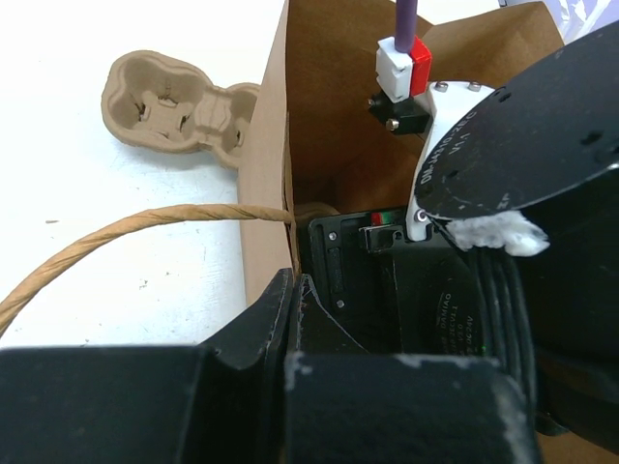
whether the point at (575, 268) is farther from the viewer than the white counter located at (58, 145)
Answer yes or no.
no
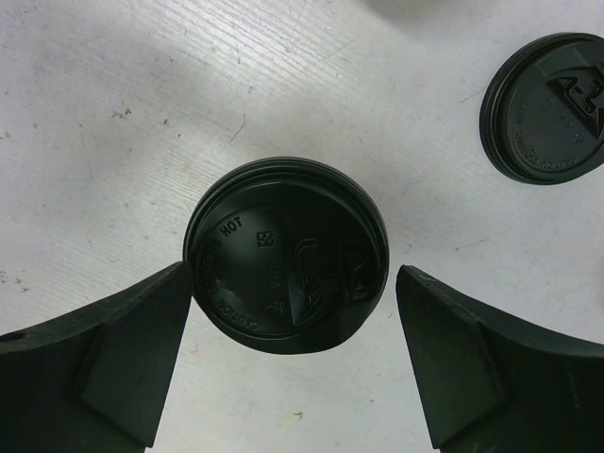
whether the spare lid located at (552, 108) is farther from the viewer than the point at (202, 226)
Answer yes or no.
yes
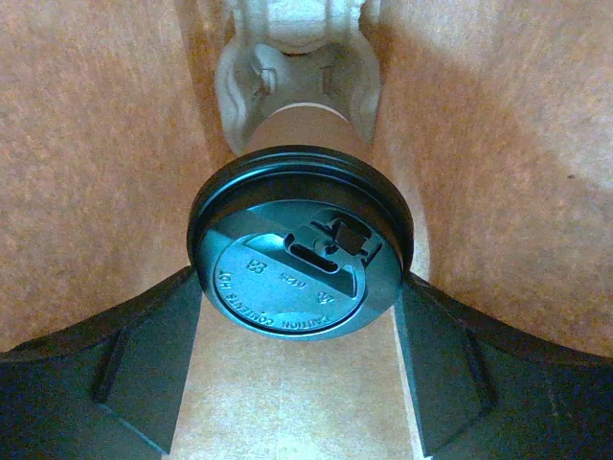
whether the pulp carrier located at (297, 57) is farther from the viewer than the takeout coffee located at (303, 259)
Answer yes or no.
yes
